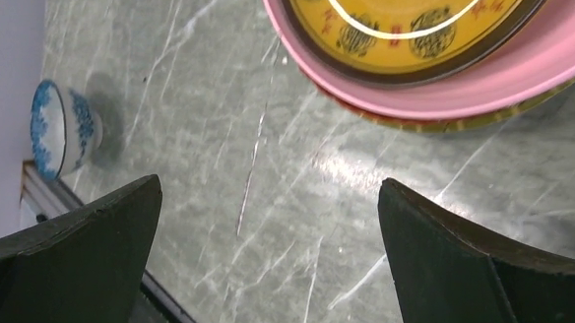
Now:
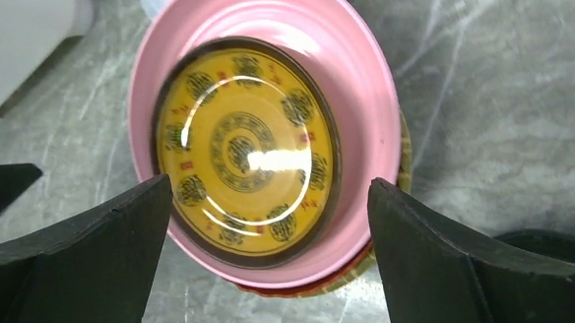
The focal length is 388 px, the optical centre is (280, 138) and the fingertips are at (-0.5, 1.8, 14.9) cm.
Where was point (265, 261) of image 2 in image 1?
[390, 79]
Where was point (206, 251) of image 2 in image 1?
[314, 54]
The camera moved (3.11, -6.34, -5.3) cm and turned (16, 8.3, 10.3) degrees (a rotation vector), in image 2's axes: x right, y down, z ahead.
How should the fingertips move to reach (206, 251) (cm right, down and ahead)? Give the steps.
Match in image 1: (314, 54)
Lens distortion: small
Without the rotation = (314, 54) rotated by (-16, -8.3, -10.3) degrees = (252, 164)
Disparity in y = 164 - 251 = -87 px
Pixels from centre = 164 - 138 = 26 px
Depth = (focal length · move down - pixels from centre · move ahead) / disparity = (388 · (-6.34) - 26 · (-5.3)) / (-87) = (-2459.92 - (-137.8)) / (-87) = -2322.12 / (-87) = 26.7 cm
Right of the camera = (x - centre x) · depth / focal length = (206 - 280) · 26.7 / 388 = -5.1 cm
Down from the camera = (y - centre y) · depth / focal length = (251 - 138) · 26.7 / 388 = 7.8 cm
Offset = (right, down, depth) - fingertips = (-5.1, 7.8, 26.7) - (-0.5, 1.8, 14.9) = (-4.6, 6.0, 11.8) cm
Would the fingertips close on that exact spot? no
